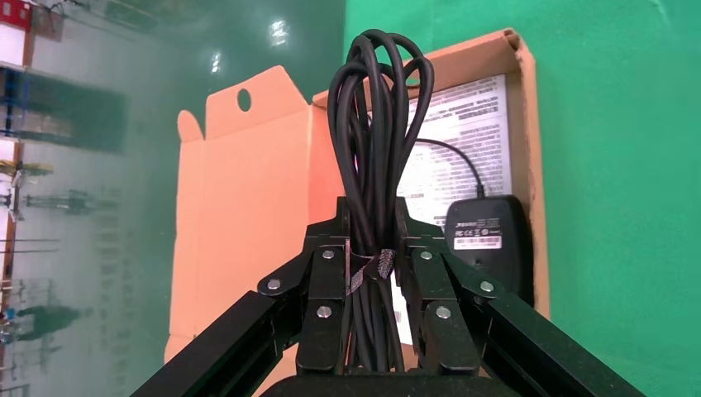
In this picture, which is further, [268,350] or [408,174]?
[408,174]

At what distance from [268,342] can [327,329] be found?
2.3 cm

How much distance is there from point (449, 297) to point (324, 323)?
0.117 ft

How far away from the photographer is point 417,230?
0.457ft

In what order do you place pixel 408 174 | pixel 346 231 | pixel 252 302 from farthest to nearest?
pixel 408 174 → pixel 346 231 → pixel 252 302

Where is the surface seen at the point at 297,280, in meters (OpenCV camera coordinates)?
(-0.015, 0.025, 0.109)

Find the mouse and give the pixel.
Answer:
[488,239]

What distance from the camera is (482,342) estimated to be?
0.341 feet

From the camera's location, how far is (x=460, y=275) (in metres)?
0.112

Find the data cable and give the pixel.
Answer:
(373, 125)

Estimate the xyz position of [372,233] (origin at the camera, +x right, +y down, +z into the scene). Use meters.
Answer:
(0.012, 0.015, 0.150)

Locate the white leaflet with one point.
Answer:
(468,125)

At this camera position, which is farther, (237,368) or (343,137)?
(343,137)

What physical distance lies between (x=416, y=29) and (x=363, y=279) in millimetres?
317

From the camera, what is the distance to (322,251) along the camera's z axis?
12.1 centimetres

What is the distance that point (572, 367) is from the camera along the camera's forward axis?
0.080m

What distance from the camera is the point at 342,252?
121 millimetres

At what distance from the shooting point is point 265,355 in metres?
0.100

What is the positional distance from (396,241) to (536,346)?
2.66 inches

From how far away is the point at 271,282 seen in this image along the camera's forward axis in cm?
10.8
